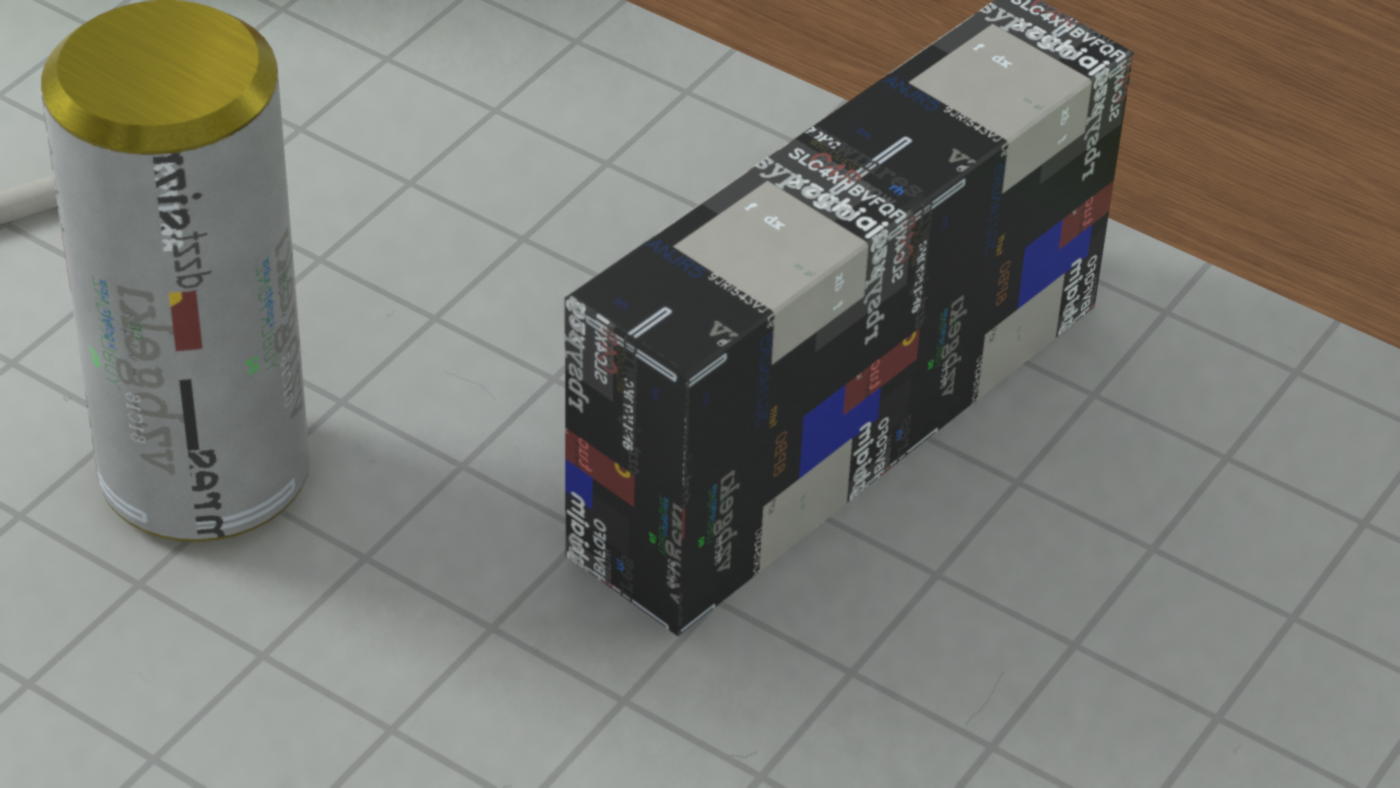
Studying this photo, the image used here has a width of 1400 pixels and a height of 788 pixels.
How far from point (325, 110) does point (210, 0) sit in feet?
0.20

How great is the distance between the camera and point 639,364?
74.3cm

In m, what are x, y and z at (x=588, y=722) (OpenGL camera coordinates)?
(-0.026, -0.078, -0.775)

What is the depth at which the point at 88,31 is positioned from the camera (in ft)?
2.44

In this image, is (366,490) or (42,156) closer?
(366,490)

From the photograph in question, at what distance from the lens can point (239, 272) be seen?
753 mm

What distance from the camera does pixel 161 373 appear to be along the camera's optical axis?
0.77 m

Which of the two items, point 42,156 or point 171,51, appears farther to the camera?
point 42,156

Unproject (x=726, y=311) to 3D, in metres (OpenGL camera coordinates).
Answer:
(0.006, 0.019, -0.747)

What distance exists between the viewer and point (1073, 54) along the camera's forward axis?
0.82 m

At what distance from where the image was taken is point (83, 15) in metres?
0.96

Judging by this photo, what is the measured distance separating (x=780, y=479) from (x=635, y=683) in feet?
0.20

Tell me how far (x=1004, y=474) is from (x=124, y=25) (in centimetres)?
25.1

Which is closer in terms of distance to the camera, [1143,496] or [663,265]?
[663,265]

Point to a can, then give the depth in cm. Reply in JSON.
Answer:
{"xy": [180, 265], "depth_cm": 74.3}

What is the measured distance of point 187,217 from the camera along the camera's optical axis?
734 mm

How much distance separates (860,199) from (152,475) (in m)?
0.18

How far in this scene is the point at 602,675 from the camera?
78.5 centimetres
